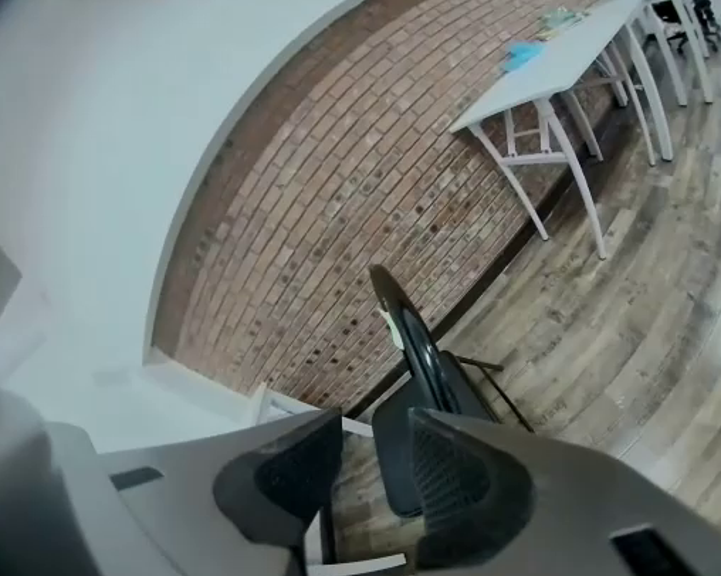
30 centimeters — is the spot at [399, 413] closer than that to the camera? No
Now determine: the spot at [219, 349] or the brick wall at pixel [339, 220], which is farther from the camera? spot at [219, 349]
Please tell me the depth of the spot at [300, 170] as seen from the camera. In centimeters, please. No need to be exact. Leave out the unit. 80
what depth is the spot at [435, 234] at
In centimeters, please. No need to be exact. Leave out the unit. 95
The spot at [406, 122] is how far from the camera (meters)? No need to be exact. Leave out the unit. 0.76
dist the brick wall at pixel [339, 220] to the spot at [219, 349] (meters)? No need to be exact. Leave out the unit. 0.96
